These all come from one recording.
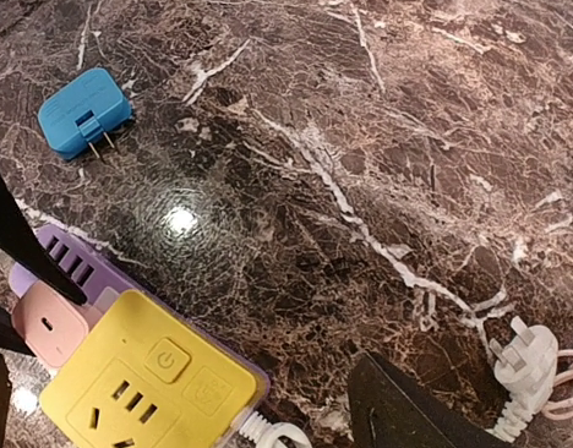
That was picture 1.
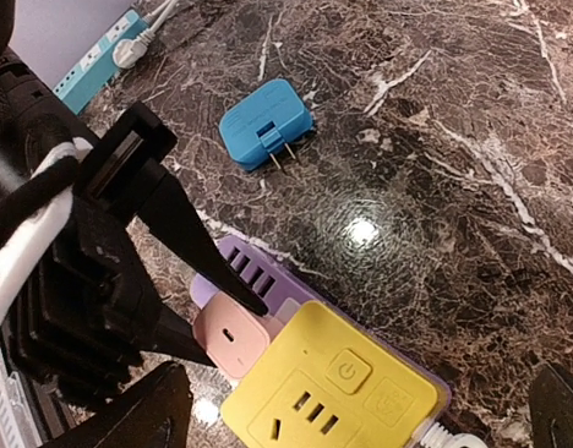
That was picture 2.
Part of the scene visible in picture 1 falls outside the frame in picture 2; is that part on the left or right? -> Right
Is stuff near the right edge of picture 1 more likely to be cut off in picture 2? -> Yes
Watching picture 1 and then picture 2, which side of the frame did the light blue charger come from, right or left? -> Left
